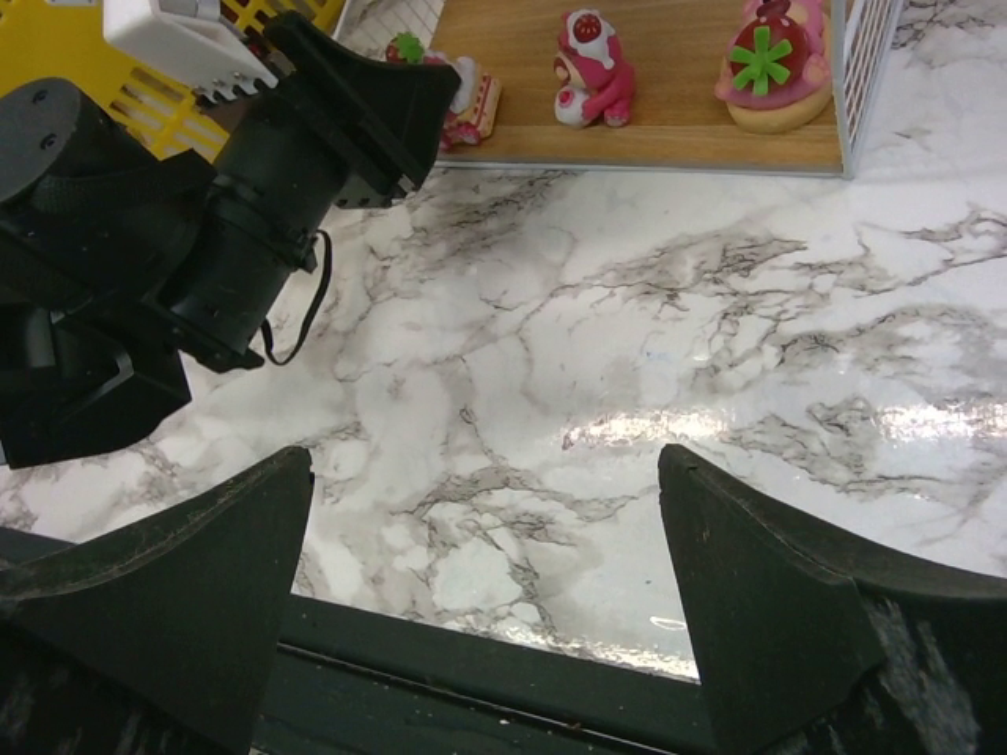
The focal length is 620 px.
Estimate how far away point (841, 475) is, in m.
0.268
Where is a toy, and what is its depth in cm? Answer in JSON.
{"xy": [595, 74], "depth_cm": 31.6}
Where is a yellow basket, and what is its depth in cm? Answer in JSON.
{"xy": [51, 38], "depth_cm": 41.4}
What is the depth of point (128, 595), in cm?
7.7
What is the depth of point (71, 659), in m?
0.067
